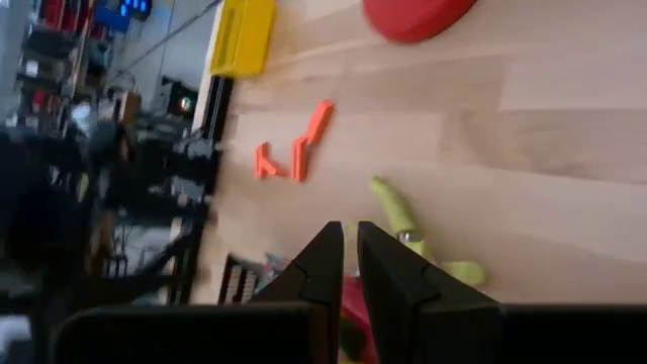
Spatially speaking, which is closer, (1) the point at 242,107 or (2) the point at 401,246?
(2) the point at 401,246

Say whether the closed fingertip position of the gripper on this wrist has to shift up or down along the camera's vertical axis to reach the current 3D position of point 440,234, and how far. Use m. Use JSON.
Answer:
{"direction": "down", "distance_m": 0.029}

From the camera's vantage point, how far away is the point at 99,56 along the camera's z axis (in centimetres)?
482.5

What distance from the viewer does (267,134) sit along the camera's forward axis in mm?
535

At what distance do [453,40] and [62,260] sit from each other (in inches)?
14.18

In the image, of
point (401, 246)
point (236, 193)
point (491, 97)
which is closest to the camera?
point (401, 246)

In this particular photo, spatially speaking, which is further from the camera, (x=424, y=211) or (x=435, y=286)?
(x=424, y=211)

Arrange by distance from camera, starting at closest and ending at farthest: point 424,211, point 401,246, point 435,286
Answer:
point 435,286, point 401,246, point 424,211

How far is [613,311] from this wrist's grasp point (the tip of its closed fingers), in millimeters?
77

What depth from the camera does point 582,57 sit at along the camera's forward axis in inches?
8.98

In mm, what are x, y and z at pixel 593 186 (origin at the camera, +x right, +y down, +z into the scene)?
(178, 4, 213)

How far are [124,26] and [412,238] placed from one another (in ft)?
20.68

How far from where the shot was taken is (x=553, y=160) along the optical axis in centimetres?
23.2

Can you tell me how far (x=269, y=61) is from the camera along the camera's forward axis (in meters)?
0.57

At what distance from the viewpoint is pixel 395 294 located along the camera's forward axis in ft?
0.23

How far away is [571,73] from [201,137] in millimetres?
625

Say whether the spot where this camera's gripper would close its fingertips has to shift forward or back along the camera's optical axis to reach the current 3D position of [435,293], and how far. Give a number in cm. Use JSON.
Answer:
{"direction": "back", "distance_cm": 4.8}

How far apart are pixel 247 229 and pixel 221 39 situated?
1.194 feet

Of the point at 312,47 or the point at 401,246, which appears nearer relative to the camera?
the point at 401,246

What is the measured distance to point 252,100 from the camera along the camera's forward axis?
594 millimetres

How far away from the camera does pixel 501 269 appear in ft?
0.81

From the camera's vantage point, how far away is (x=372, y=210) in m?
0.35

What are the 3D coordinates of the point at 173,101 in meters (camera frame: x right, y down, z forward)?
(-1.123, -0.592, 2.468)

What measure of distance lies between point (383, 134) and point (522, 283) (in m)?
0.19

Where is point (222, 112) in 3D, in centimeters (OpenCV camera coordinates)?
(-20.2, -13.7, 66.9)

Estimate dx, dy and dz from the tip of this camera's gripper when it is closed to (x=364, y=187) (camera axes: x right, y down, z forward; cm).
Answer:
(3.6, -1.0, 25.3)

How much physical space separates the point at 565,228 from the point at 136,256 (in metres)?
2.25
